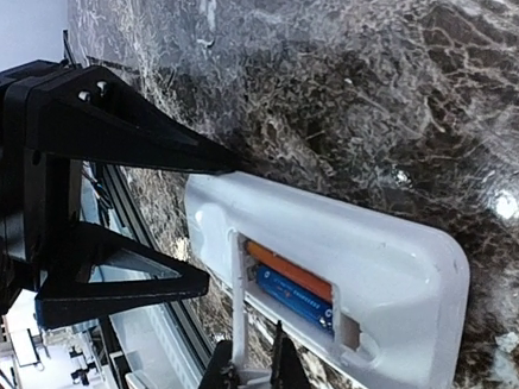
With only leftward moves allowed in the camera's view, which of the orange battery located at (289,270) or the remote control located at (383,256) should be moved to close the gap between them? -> the remote control
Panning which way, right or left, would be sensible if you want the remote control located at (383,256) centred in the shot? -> right
